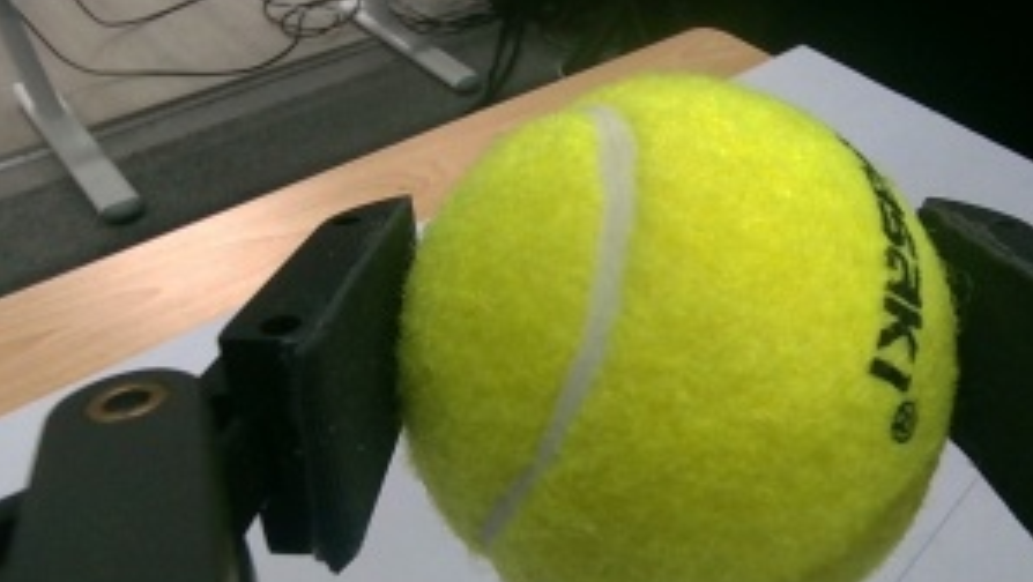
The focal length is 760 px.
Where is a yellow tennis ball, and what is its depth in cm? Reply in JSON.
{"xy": [674, 362], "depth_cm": 5.8}
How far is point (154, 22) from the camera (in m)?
1.931
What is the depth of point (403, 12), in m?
2.099
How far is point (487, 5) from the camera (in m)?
2.173
